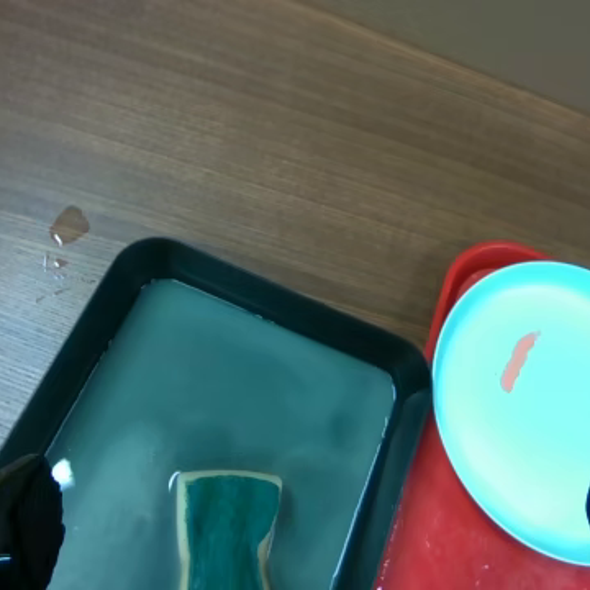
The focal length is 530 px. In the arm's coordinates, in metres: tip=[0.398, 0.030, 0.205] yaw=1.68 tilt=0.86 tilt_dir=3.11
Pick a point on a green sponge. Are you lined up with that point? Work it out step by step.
Green sponge: pixel (228, 505)
Going straight down, the gripper lands at: (256, 505)
Gap right in the image ≈ -0.014 m
Gap up in the image ≈ 0.000 m
Image right, in the arm's axes = (cos(yaw), sin(yaw)) = (cos(1.68), sin(1.68)) = (-0.109, 0.994)
Image up, in the arm's axes = (-sin(yaw), cos(yaw)) = (-0.994, -0.109)
Move = gap right × image right + gap up × image up = -0.014 × (-0.109, 0.994) + 0.000 × (-0.994, -0.109) = (0.002, -0.014) m
New position = tip + move = (0.398, 0.030) + (0.002, -0.014) = (0.400, 0.016) m
Length of the move = √(0.002² + (-0.014)²) = 0.014 m
Lined up (within 0.02 m)? 0.014 < 0.02, so yes
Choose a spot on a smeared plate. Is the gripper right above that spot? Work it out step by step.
Smeared plate: pixel (551, 335)
Going straight down, the gripper lands at: (256, 505)
Gap right in the image ≈ 0.192 m
Gap up in the image ≈ 0.110 m
Image right, in the arm's axes = (cos(yaw), sin(yaw)) = (cos(1.68), sin(1.68)) = (-0.109, 0.994)
Image up, in the arm's axes = (-sin(yaw), cos(yaw)) = (-0.994, -0.109)
Move = gap right × image right + gap up × image up = 0.192 × (-0.109, 0.994) + 0.110 × (-0.994, -0.109) = (-0.130, 0.179) m
New position = tip + move = (0.398, 0.030) + (-0.130, 0.179) = (0.268, 0.209) m
Length of the move = √((-0.130)² + 0.179²) = 0.221 m
Lined up (within 0.02 m)? 0.221 ≥ 0.02, so no
